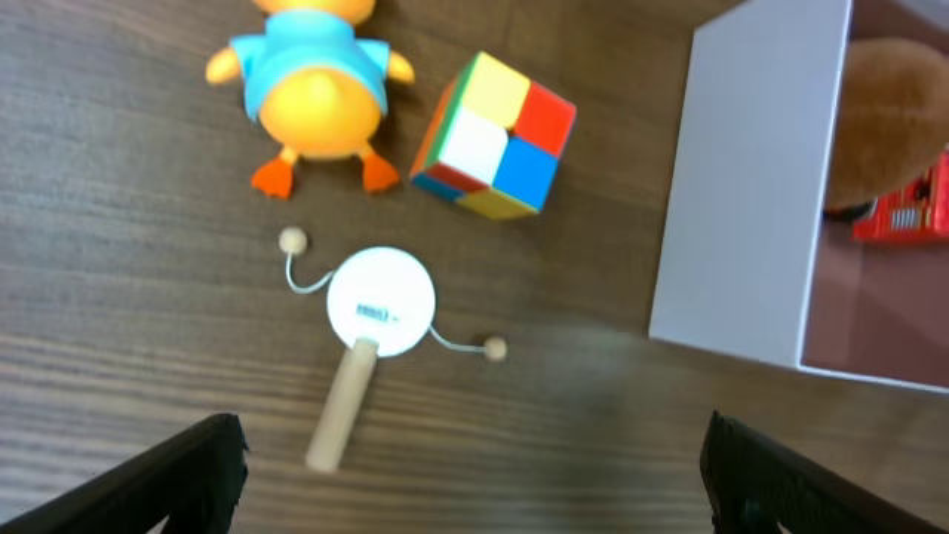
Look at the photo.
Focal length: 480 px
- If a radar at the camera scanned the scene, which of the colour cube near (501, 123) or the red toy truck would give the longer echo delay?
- the red toy truck
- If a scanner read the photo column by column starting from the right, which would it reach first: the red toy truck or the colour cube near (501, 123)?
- the red toy truck
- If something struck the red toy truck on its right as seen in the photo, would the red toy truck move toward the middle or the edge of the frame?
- the middle
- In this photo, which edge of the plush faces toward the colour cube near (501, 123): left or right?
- left
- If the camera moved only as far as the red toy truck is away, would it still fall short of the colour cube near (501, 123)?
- no
